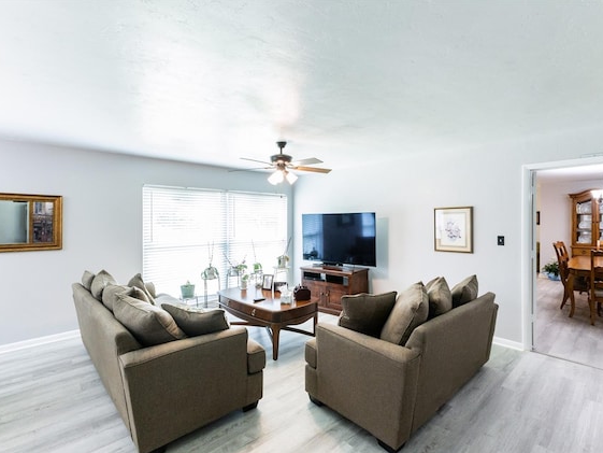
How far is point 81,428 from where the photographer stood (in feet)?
7.33

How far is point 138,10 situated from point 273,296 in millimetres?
2960

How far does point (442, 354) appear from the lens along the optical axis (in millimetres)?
2127

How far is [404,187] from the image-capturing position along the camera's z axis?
14.7 feet

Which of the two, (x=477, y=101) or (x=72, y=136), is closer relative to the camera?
(x=477, y=101)

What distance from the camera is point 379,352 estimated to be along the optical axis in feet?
6.24

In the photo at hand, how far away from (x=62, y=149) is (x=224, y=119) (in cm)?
242

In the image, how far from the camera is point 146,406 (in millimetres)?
1869

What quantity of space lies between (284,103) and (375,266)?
299cm

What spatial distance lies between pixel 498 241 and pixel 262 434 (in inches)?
126

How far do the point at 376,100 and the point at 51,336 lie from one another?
450cm

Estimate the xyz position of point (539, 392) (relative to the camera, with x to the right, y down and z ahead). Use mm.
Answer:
(2005, 1394, 2510)

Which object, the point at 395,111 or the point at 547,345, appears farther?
the point at 547,345

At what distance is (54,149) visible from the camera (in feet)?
12.7

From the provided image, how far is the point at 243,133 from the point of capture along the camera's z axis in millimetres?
3308

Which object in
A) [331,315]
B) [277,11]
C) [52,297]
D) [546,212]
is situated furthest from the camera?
[546,212]

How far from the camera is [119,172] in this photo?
4.29 m

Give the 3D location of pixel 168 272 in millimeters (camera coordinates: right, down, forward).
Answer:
(-1998, 697, 4755)

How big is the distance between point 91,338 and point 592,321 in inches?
231

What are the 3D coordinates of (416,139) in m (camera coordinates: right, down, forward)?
(1.34, -1.01, 3.52)

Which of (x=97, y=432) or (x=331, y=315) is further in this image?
(x=331, y=315)

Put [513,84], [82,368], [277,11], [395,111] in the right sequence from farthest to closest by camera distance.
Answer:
[82,368], [395,111], [513,84], [277,11]

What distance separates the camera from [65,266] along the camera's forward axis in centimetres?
392
